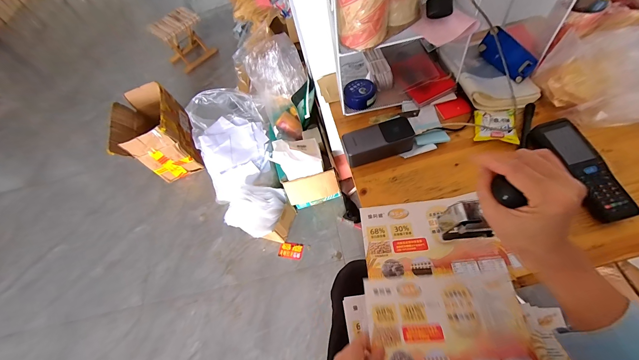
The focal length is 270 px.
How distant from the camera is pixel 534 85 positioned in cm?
52.1

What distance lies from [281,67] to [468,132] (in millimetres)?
696

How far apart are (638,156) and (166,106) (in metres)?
1.327

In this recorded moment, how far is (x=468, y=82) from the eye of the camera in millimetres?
521

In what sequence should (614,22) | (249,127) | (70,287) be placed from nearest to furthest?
(614,22) < (249,127) < (70,287)

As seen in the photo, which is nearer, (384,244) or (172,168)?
(384,244)

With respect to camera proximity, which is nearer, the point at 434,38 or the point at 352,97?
the point at 434,38

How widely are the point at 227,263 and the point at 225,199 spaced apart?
24.5cm

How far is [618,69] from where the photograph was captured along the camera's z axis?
0.455 meters

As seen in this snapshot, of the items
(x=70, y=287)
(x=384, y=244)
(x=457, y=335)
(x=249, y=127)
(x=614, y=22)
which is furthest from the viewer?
(x=70, y=287)

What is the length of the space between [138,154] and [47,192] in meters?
0.705

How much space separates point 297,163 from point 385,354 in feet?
1.874

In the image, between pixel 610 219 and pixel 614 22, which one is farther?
pixel 614 22

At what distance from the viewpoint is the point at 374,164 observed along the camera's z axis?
1.714ft

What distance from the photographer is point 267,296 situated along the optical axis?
935 millimetres

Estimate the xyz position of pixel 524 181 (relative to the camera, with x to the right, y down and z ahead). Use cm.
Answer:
(18.0, 0.1, 23.6)

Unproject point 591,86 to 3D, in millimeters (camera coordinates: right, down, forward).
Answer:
(488, -167, 480)

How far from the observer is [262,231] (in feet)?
2.952

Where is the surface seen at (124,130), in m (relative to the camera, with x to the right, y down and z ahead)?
(-0.772, -0.197, 1.061)

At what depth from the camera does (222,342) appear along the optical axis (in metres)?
0.890

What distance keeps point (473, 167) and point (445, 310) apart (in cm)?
25.1

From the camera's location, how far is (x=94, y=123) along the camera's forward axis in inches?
59.29

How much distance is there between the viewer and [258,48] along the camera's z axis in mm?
954
